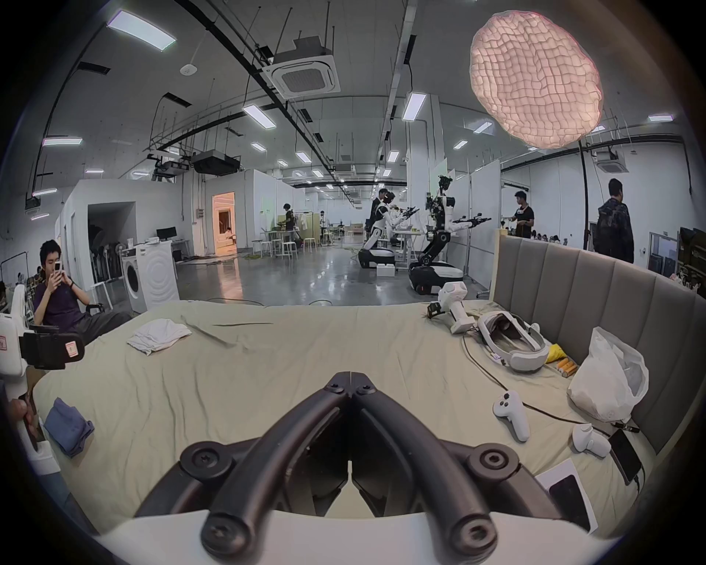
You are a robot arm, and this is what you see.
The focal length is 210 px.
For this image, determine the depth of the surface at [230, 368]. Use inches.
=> 19.7 inches
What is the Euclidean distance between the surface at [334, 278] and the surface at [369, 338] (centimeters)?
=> 269.3 centimeters
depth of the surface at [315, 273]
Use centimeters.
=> 369.9 centimeters
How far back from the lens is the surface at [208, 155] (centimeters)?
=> 439.0 centimeters
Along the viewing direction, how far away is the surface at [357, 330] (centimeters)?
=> 75.0 centimeters
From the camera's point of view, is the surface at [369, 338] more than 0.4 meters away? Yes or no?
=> yes
